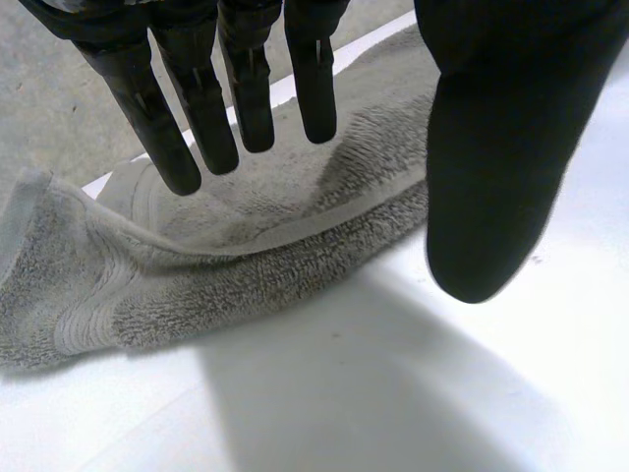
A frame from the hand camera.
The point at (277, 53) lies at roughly 669 mm from the camera.
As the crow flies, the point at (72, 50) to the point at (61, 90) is 57 mm.
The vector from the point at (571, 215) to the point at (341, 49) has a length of 565 mm.
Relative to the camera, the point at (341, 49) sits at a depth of 703 mm.
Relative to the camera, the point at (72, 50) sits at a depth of 533 mm.
